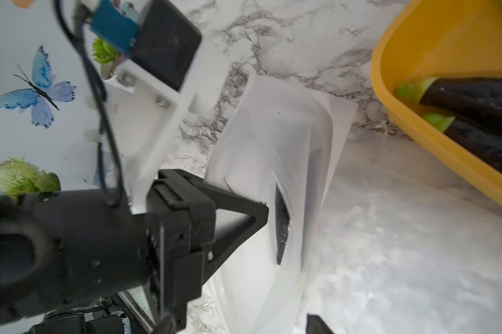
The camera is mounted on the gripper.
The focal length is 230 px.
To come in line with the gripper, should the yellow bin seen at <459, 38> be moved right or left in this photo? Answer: Left
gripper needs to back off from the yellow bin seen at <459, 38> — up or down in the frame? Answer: Down
